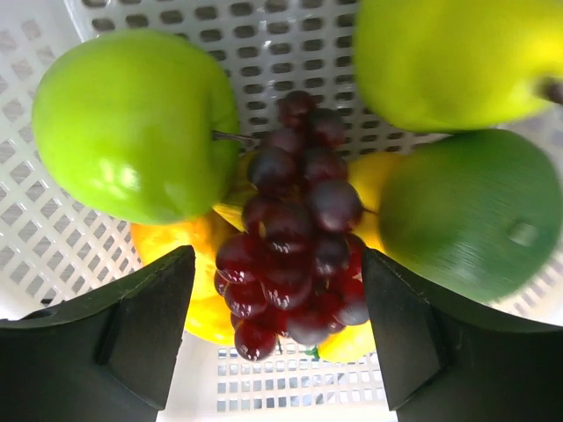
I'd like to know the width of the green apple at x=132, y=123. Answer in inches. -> 2.9
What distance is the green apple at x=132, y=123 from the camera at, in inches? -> 4.4
